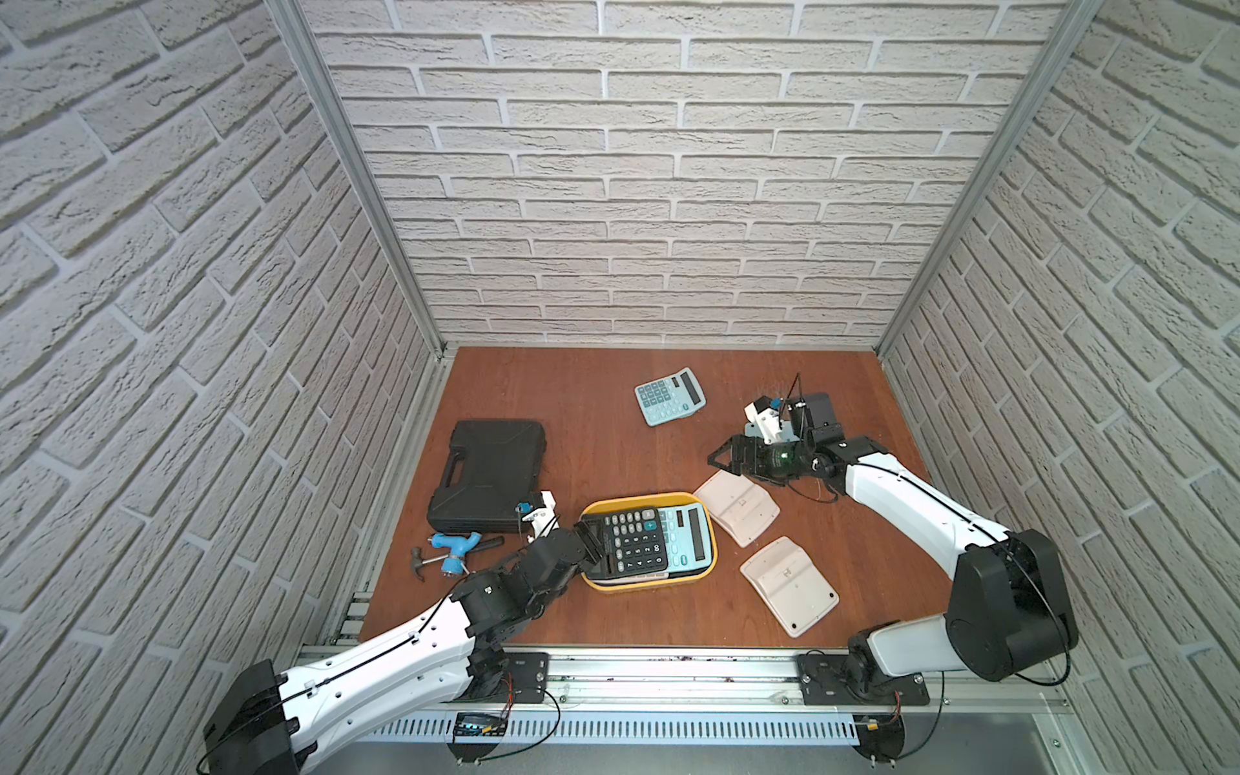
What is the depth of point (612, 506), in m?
0.908
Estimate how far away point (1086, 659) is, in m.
0.702
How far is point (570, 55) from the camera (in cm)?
76.2
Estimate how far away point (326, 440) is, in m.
0.826
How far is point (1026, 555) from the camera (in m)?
0.446
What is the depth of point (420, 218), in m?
0.993
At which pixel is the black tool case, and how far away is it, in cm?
(493, 465), 94.5 cm
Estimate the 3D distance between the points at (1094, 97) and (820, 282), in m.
0.519
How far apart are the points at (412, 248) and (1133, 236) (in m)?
1.247
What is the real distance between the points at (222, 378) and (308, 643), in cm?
48.4
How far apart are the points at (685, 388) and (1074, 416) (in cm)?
68.3
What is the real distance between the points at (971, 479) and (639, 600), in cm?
70.6
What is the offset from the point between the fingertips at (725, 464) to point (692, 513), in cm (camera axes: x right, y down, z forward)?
-5.9, 9.3, 1.1
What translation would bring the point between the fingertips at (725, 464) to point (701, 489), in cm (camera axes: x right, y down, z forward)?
-3.0, 6.7, 10.5
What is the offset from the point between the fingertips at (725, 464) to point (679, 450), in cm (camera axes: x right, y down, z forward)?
-7.0, -0.4, 17.7
